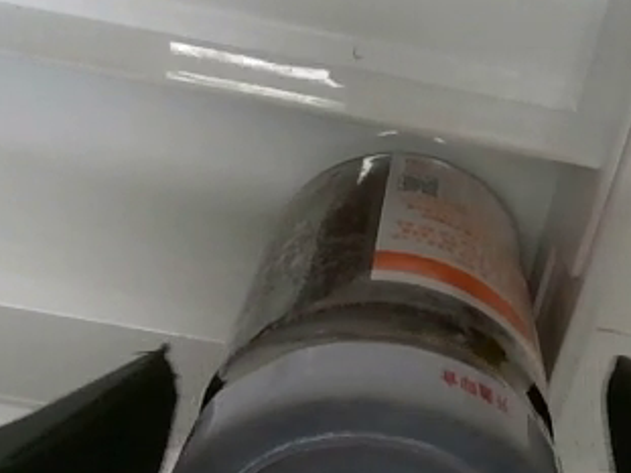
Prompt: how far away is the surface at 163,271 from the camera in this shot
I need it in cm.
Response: The surface at 163,271 sits about 21.3 centimeters away.

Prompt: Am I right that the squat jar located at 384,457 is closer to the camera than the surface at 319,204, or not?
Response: yes

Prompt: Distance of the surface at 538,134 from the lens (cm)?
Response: 18.2 centimeters.

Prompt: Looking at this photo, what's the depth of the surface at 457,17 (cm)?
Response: 17.5 centimeters, roughly.

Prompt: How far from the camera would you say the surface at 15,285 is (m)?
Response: Approximately 0.221 meters.

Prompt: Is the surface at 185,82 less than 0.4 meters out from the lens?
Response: yes

